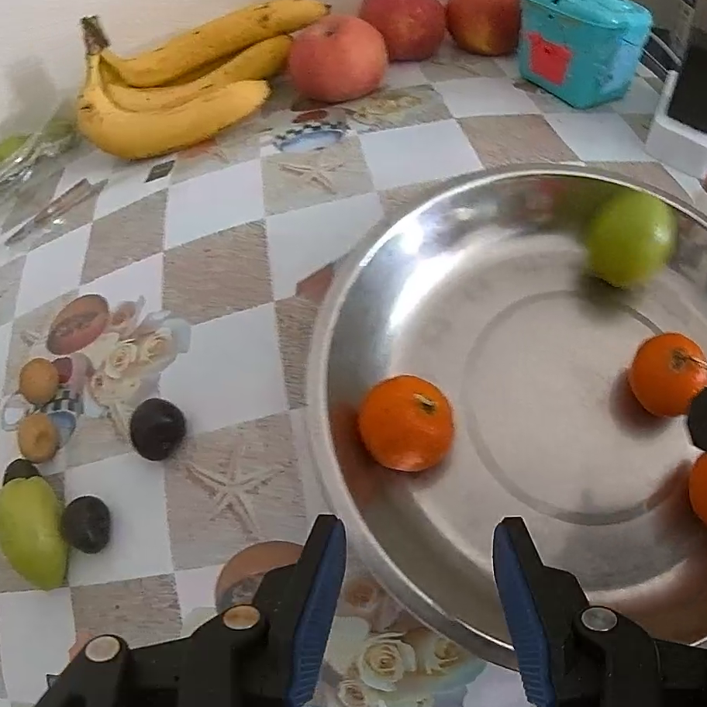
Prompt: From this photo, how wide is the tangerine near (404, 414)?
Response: 0.034 m

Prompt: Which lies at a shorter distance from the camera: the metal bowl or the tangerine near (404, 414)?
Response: The tangerine

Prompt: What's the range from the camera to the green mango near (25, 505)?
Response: 0.156 m

